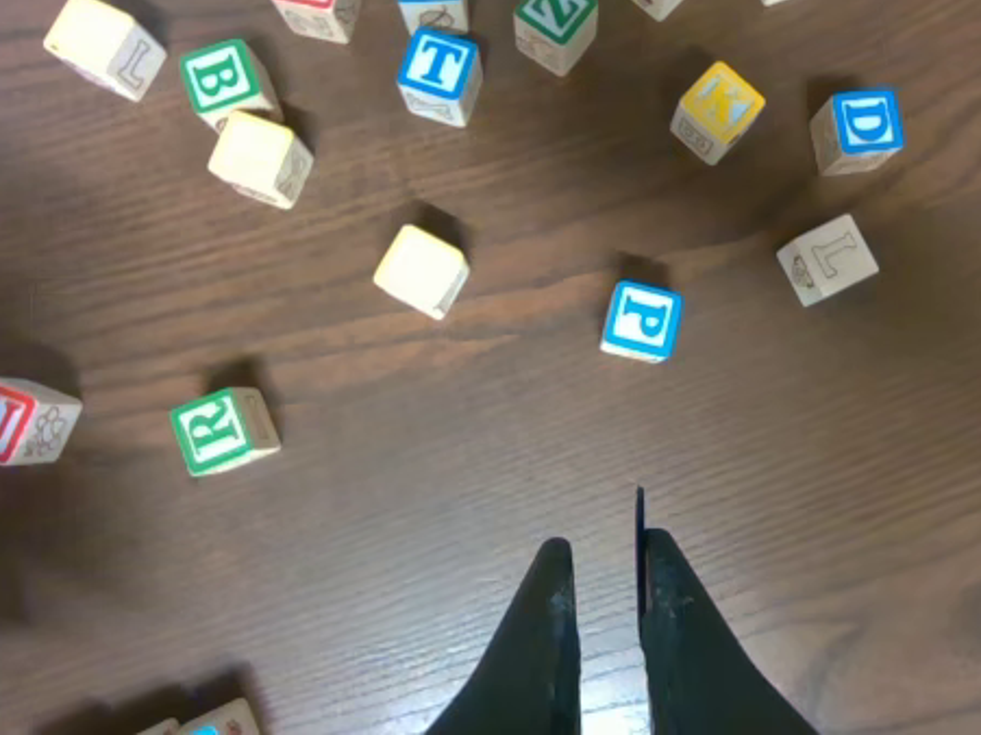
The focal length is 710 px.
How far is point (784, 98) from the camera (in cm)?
36.8
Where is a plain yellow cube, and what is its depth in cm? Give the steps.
Pixel: (420, 275)
Edge pixels: (388, 253), (457, 290)
Span in pixels = √((457 − 388)² + (290 − 253)²) = 78 px
Real span ≈ 3.4 cm
Depth = focal length × real span ÷ span in pixels = 710 × 3.4 ÷ 78 = 30.9 cm
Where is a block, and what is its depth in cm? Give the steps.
Pixel: (98, 40)
Edge pixels: (87, 79), (126, 14)
Span in pixels = √((126 − 87)² + (79 − 14)²) = 76 px
Real span ≈ 3.5 cm
Depth = focal length × real span ÷ span in pixels = 710 × 3.5 ÷ 76 = 32.7 cm
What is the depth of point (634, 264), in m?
0.351
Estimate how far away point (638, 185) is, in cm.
35.7
